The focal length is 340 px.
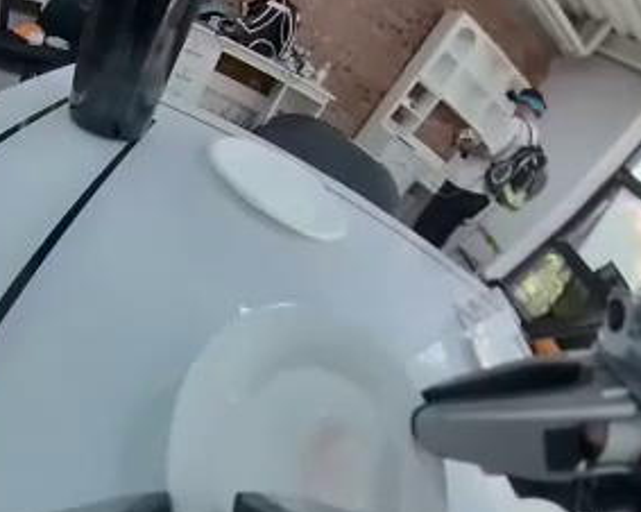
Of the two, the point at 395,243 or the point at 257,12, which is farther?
the point at 257,12

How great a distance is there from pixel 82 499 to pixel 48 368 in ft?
0.166

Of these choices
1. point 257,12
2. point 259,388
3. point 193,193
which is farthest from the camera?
point 257,12

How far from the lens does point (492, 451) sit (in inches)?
5.95

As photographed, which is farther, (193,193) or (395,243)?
(395,243)

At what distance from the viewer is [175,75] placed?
2.159 m

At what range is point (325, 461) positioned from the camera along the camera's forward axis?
0.447 feet

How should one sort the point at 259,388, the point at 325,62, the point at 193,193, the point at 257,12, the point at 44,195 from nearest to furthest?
the point at 259,388, the point at 44,195, the point at 193,193, the point at 257,12, the point at 325,62

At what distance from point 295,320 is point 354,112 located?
3.305 meters

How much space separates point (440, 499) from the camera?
0.148m

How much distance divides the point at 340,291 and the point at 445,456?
0.478 feet

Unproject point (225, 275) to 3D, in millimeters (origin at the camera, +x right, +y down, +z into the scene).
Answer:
(-55, 11, 198)

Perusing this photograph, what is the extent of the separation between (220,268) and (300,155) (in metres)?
0.676

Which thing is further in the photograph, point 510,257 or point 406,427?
point 510,257

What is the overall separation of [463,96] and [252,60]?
1849mm

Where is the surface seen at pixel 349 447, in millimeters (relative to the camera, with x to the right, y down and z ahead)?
(18, 86, 146)

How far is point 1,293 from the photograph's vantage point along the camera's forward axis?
9.7 centimetres

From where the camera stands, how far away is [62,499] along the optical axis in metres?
0.066

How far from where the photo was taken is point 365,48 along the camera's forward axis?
2.849 meters

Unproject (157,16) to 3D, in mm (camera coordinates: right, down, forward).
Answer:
(-91, -162, 190)

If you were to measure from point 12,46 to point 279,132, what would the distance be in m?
1.429

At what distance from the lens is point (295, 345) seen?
0.145m

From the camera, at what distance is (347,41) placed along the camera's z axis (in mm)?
2785
